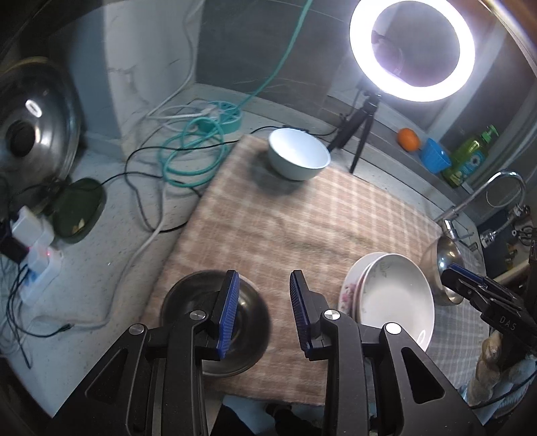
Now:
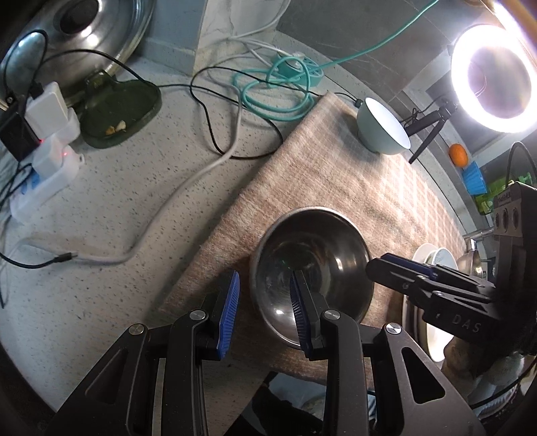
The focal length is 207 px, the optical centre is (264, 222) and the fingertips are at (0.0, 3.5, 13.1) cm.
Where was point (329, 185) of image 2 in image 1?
[243, 234]
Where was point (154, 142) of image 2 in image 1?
[106, 232]
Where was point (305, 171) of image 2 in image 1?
[217, 229]
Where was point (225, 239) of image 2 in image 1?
[159, 302]
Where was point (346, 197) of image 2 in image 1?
[262, 239]
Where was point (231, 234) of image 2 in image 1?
[162, 297]
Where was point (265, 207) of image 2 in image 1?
[184, 270]
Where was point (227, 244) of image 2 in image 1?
[161, 305]
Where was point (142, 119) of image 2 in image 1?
[95, 214]
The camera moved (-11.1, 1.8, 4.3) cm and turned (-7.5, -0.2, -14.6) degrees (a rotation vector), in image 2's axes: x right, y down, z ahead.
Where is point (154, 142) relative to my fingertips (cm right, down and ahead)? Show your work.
In image 1: (106, 232)
Lens distortion: too large to triangulate
Estimated depth ≈ 22.1 cm
Right of the camera ≈ -13.9 cm
Down from the camera ≈ -10.2 cm
Offset = (right, down, depth) - fingertips = (-13.9, -10.2, 22.1) - (0.0, 3.5, 13.1) = (-13.9, -13.7, 9.0) cm
Would the fingertips close on that exact spot? no
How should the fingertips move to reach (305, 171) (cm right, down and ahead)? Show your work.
In image 1: (217, 229)
Lens distortion: small
Without the rotation = (217, 229) rotated by (7.5, 0.2, 14.6) degrees = (221, 190)
Disparity in x = 221 - 305 = -84 px
Pixels from centre = 221 - 264 = -43 px
Depth = (focal length * move right - pixels from centre * move ahead) / disparity = (207 * (-11.1) - (-43) * 4.3) / (-84) = (-2297.7 - (-184.9)) / (-84) = -2112.8 / (-84) = 25.2 cm
Right of the camera ≈ 5.1 cm
Down from the camera ≈ -6.4 cm
Offset = (right, down, depth) - fingertips = (5.1, -6.4, 25.2) - (0.0, 3.5, 13.1) = (5.1, -9.9, 12.1) cm
Would the fingertips close on that exact spot? no
